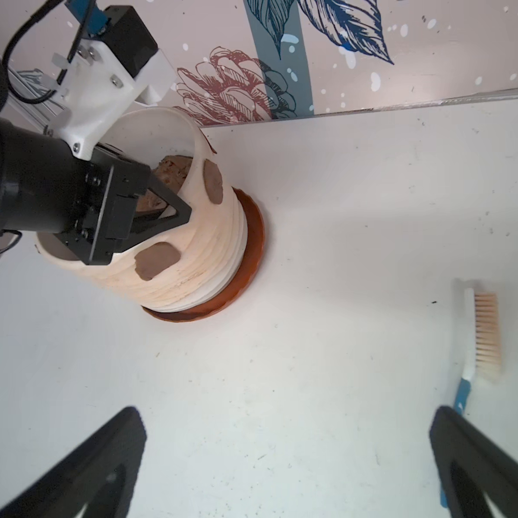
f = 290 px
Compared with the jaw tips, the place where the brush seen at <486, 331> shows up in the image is higher.
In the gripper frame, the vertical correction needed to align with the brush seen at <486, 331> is 104 millimetres down.
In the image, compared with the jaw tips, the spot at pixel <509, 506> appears lower.
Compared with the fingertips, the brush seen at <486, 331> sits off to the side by 197 millimetres to the right.
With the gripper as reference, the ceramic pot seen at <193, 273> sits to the left.
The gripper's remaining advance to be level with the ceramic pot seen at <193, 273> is 219 millimetres.
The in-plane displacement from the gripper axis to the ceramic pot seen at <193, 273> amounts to 106 millimetres to the left and 73 millimetres down.
